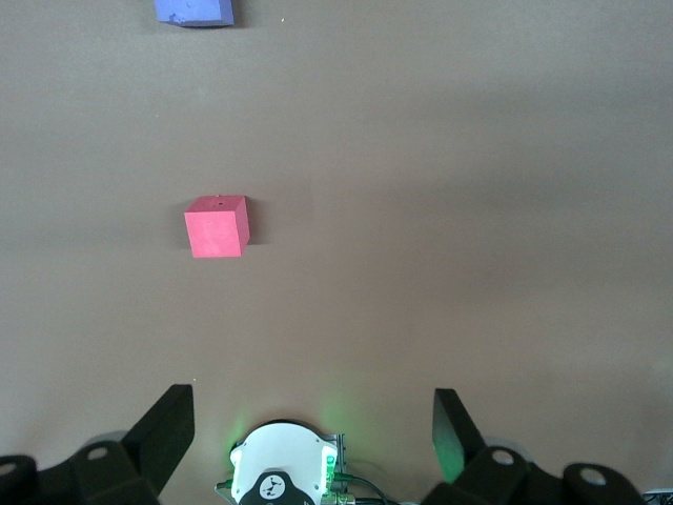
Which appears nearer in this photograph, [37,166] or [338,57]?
[338,57]

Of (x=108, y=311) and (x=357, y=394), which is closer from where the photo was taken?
(x=108, y=311)

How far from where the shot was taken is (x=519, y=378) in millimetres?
666

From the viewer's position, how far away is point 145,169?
0.507m

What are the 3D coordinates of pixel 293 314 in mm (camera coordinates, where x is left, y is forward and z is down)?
(68, 602, 84)

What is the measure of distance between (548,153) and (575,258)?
0.164m

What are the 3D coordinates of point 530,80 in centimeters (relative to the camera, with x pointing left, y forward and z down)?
(-22.2, 47.1, -20.6)

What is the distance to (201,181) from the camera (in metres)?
0.515

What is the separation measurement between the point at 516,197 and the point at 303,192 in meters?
0.279

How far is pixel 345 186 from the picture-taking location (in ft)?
1.711

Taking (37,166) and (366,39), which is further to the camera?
(37,166)

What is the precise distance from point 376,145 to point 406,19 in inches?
5.46

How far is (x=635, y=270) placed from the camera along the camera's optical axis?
58.4cm

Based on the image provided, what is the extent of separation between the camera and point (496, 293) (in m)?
0.594

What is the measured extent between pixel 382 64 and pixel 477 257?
0.284 m

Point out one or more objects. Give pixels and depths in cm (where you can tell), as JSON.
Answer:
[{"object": "purple cube", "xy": [195, 12]}, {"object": "red cube", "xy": [218, 225], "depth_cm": 48.0}]

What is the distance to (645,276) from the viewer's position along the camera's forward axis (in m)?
0.588

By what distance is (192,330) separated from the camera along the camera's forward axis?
0.612 m
